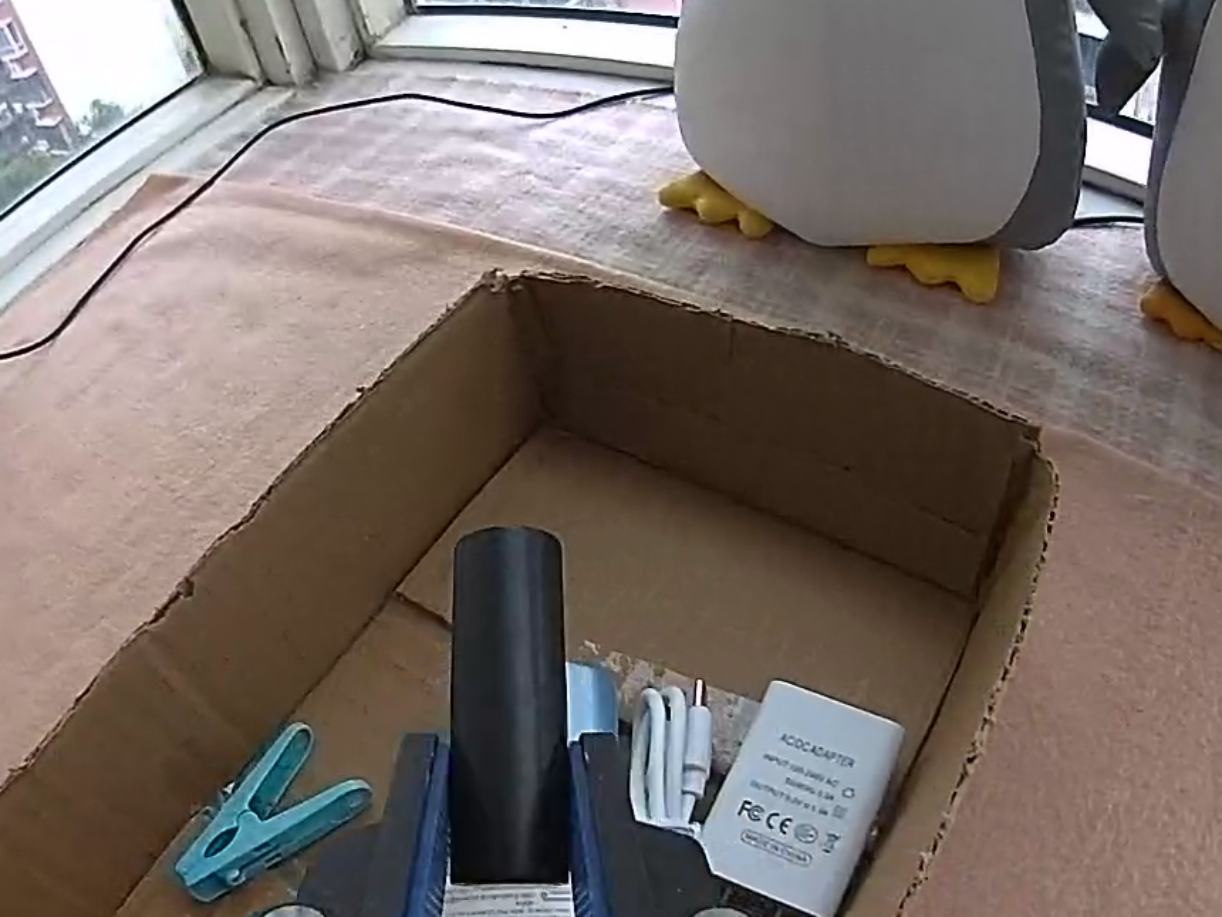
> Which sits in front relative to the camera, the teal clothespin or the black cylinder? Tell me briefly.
The black cylinder, it seems.
